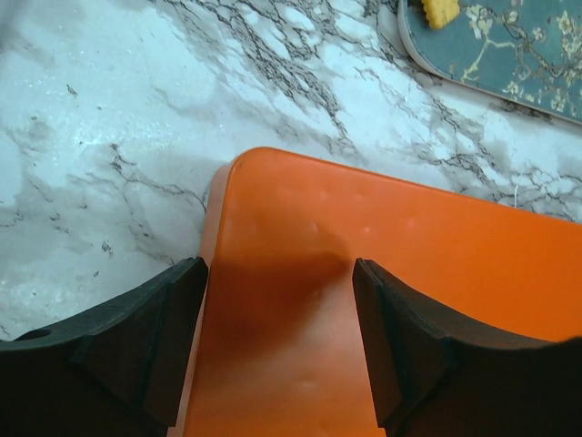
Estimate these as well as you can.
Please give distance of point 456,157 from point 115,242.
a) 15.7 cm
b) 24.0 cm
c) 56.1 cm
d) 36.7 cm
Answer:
b
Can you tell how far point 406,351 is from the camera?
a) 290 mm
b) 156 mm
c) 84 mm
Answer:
c
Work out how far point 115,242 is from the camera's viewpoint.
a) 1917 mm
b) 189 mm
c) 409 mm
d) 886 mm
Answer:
b
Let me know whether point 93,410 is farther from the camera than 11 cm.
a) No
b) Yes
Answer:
a
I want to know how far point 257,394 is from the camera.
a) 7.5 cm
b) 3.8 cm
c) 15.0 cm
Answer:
c
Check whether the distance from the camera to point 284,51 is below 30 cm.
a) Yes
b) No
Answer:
a
